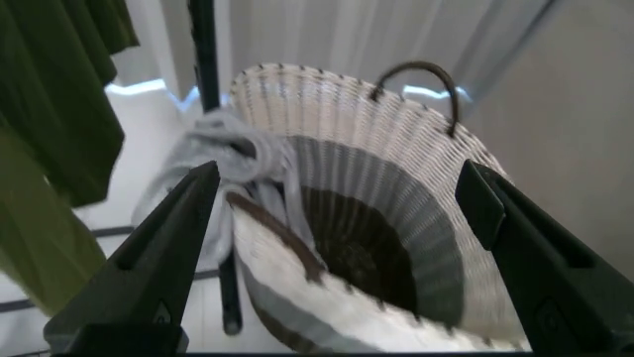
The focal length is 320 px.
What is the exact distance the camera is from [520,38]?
43.46 inches

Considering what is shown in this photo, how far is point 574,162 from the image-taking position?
88.2 centimetres

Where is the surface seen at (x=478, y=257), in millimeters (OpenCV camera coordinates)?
(248, 121, 480)

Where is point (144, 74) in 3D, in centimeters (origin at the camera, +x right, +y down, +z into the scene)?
(-58.3, -35.0, 108.2)

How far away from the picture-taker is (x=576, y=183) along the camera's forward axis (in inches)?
34.63

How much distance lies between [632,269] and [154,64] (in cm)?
147.8

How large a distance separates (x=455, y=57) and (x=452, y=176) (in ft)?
2.894

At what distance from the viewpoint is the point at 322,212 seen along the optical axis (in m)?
0.785

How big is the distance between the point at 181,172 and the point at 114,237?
54.5 centimetres

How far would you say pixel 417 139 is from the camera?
0.541 meters

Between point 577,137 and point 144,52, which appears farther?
point 144,52

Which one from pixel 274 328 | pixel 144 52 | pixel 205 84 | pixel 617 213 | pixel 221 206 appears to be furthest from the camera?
pixel 144 52

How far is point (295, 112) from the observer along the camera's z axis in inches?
23.87

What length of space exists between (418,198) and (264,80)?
0.359 metres

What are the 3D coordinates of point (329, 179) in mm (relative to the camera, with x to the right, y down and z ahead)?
(32, 5, 719)

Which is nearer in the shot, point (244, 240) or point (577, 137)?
point (244, 240)

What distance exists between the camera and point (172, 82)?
1064 millimetres

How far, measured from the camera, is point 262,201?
1.124ft

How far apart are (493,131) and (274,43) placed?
2.694 ft

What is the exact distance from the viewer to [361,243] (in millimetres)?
786

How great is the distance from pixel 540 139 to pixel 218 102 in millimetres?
982

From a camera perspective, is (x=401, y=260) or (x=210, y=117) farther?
(x=401, y=260)

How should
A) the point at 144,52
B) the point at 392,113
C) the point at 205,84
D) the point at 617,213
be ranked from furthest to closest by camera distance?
the point at 144,52
the point at 617,213
the point at 392,113
the point at 205,84
